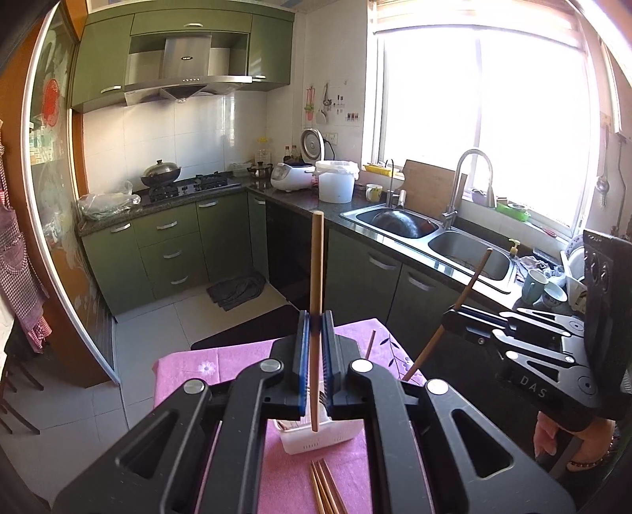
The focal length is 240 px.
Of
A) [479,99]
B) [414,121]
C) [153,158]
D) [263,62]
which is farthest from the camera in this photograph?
[153,158]

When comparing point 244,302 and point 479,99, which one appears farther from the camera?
point 244,302

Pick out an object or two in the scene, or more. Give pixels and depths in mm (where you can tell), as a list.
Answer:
- sink [466, 253]: 976 mm
- pink flowered tablecloth [237, 362]: 500 mm
- white utensil caddy [322, 437]: 287 mm
- chopstick [370, 344]

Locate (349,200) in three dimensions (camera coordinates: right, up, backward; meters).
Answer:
(0.205, 0.333, -1.347)

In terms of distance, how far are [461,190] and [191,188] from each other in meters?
1.765

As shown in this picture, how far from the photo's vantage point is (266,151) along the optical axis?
2089 mm

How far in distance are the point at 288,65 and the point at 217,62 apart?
645 millimetres

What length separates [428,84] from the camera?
1.056 meters

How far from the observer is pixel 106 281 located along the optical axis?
1229 mm

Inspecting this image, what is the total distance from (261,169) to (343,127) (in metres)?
0.757

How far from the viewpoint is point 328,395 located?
0.071 meters

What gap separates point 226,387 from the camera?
2.87 inches

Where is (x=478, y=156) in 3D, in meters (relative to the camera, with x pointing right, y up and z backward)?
(0.885, 0.549, -0.996)

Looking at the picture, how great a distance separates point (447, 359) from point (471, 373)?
4.52 inches

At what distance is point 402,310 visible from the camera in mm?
902

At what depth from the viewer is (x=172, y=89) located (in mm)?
1194

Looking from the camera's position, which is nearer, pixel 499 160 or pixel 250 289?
pixel 499 160

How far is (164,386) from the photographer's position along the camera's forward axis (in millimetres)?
409
